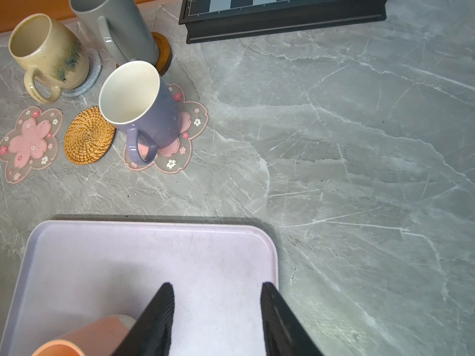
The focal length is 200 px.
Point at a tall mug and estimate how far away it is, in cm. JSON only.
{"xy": [111, 18], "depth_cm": 27.8}
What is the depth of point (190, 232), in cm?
28.1
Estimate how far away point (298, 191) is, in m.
0.266
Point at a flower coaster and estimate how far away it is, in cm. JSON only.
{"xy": [28, 149], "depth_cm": 39.5}
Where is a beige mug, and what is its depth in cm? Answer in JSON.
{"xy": [46, 48], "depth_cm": 32.1}
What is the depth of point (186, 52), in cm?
37.4
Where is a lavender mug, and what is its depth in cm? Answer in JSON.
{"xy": [135, 99], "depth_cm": 30.8}
